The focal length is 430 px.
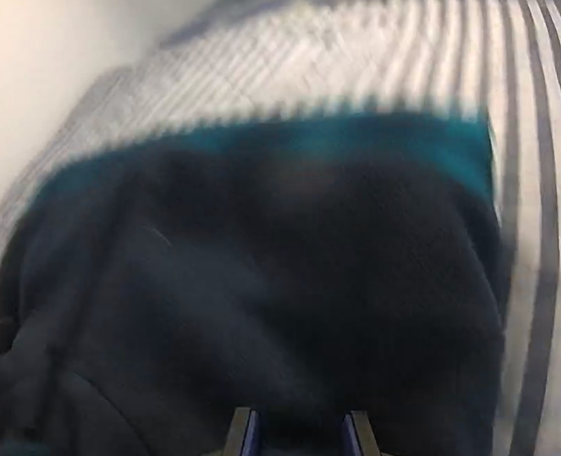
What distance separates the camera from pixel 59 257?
0.579 ft

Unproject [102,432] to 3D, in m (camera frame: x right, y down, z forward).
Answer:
(-0.065, 0.070, 0.128)

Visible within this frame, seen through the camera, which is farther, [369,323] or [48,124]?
[48,124]

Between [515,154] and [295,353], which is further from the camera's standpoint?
[515,154]

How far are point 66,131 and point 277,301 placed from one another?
0.579 metres

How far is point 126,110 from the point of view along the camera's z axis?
1.706ft

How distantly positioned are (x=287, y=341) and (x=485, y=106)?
0.758 feet

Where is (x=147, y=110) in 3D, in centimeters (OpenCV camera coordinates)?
(-15.9, -14.7, 48.3)

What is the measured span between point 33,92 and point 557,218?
0.686m

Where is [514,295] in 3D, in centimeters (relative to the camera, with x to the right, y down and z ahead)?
(11.0, 2.8, 17.4)

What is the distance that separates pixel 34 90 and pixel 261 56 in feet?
1.247

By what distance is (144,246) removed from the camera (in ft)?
0.546

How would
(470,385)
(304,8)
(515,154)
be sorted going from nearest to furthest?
(470,385) → (515,154) → (304,8)

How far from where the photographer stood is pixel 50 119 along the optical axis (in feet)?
1.954

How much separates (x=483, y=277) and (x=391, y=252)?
0.033m

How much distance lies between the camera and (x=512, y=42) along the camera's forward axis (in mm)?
315

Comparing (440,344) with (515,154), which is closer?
(440,344)

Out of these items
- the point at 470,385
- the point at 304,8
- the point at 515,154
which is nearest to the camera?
the point at 470,385

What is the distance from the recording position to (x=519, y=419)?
0.137 metres

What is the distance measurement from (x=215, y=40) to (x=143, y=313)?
1.695ft

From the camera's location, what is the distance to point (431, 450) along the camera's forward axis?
0.107 meters

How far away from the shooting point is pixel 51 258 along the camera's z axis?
0.582 feet

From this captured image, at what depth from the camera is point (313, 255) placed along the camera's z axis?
0.479 feet
